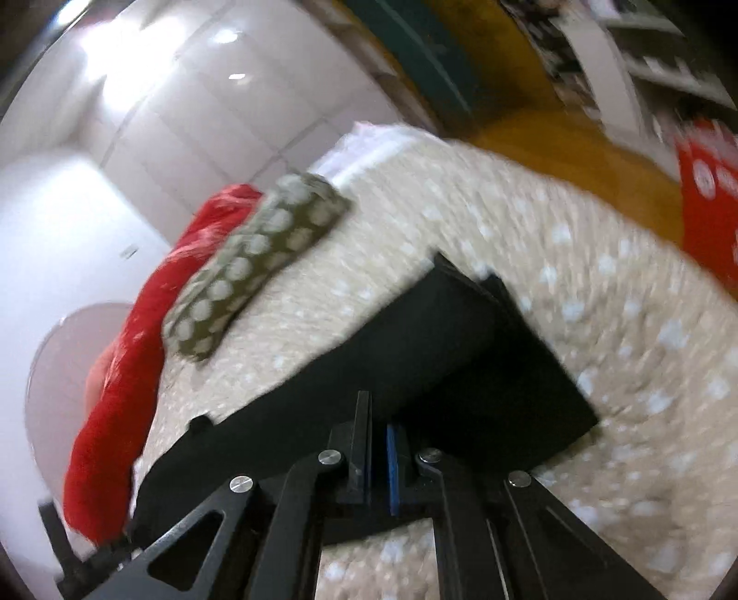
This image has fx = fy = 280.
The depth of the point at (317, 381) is 21.0 cm.
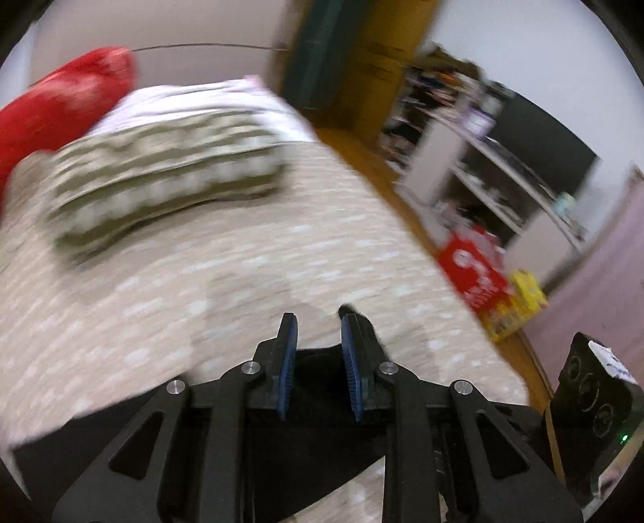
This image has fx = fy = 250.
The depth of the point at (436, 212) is 154.0 cm.
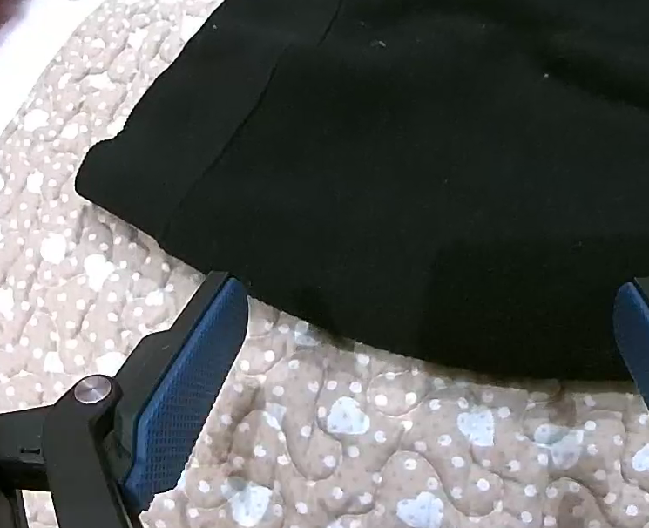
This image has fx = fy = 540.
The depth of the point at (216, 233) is 18.3 cm.
